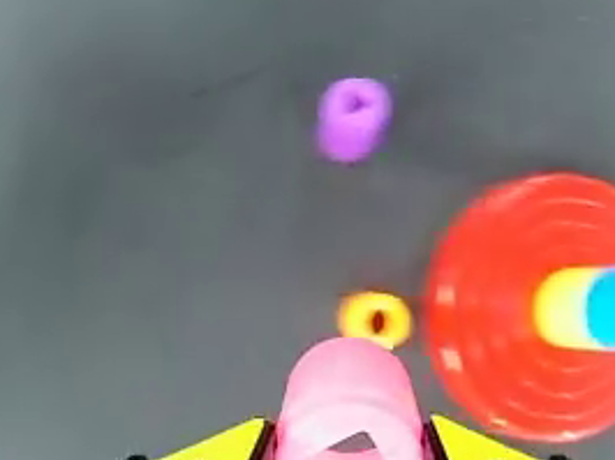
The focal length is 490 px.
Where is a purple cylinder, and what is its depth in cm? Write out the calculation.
Pixel: (354, 112)
Opposite edges: (320, 116), (387, 124)
Size in pixels = sqrt((387 - 320)^2 + (124 - 116)^2) = 67 px
Real size: about 3.5 cm
Depth = focal length * real size / size in pixels = 490 * 3.5 / 67 = 25.6 cm
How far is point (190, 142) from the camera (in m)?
0.296
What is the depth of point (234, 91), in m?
0.301
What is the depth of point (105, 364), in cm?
28.1
